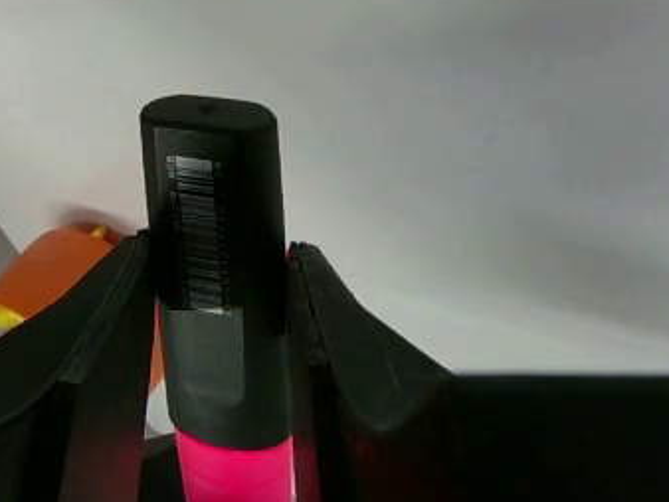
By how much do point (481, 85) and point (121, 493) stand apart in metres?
0.239

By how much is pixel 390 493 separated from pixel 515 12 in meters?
0.249

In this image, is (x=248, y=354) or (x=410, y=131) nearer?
(x=248, y=354)

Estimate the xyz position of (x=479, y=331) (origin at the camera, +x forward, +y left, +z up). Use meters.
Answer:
(0.441, -0.078, -0.043)

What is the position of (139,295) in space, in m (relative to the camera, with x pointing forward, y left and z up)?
(0.117, 0.030, -0.007)

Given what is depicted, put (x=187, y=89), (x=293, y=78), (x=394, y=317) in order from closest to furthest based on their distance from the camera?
(x=293, y=78) → (x=187, y=89) → (x=394, y=317)

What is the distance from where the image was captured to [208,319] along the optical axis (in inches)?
5.66

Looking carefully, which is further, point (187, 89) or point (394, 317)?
point (394, 317)

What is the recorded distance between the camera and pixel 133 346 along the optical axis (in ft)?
0.365

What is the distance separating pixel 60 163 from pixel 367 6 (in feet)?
1.041

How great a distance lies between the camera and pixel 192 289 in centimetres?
14.1

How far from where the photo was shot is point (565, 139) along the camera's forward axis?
0.307 meters

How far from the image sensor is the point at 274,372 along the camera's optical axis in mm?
152

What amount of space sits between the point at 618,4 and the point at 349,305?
189 millimetres

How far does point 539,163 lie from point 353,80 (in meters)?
0.084

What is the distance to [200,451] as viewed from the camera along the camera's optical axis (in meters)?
0.167

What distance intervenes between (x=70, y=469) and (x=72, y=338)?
22 mm

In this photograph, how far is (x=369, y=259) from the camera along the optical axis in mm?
439

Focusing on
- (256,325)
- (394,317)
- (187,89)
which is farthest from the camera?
(394,317)

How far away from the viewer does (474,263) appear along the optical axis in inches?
15.62

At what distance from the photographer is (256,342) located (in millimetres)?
146

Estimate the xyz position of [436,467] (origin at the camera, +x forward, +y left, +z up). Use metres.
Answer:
(0.039, -0.005, -0.010)

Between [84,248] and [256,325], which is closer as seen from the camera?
[256,325]
